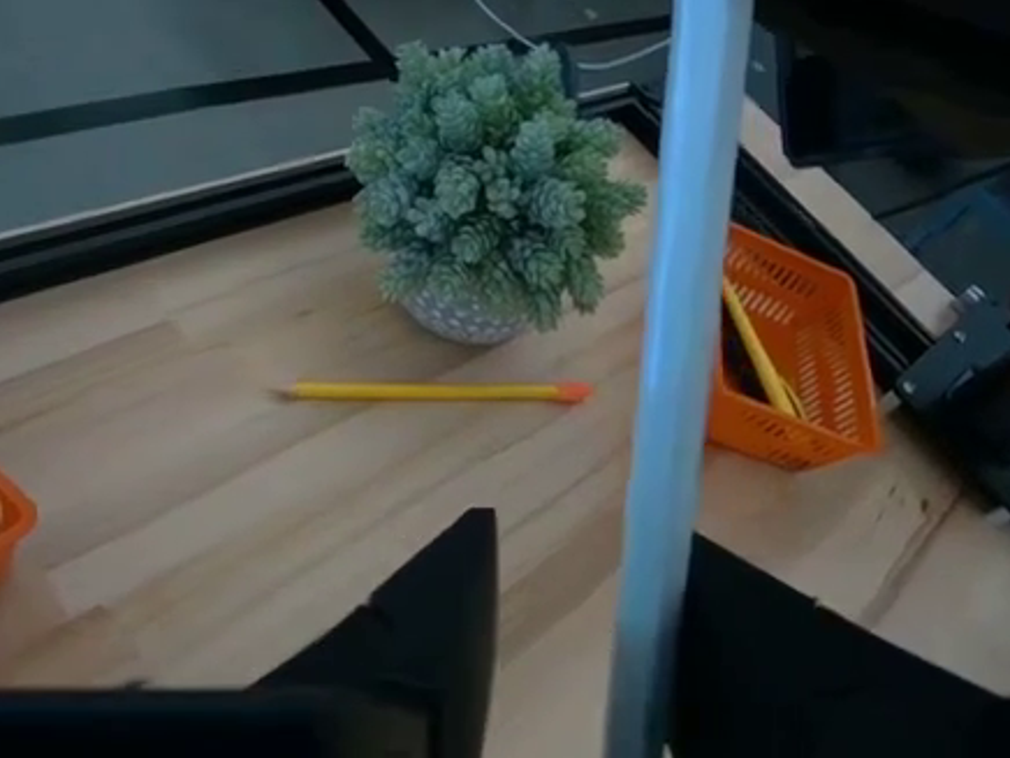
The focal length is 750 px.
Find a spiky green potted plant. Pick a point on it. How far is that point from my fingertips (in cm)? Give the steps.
Where the fingertips would meet: at (574, 553), depth ~ 11.0 cm
Spiky green potted plant: at (492, 207), depth ~ 34.0 cm
Ahead = object depth - fingertip depth = 34.0 - 11.0 = 23.0 cm
Right of the fingertips ~ -1.6 cm
Down from the fingertips ~ -11.6 cm
Total distance = sqrt(ahead**2 + right**2 + down**2) = sqrt(23.0**2 + (-1.6)**2 + (-11.6)**2) = 25.8 cm
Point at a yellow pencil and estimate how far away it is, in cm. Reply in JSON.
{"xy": [571, 392], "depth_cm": 44.1}
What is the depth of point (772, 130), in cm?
70.3
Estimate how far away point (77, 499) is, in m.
0.317
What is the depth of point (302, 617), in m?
0.325
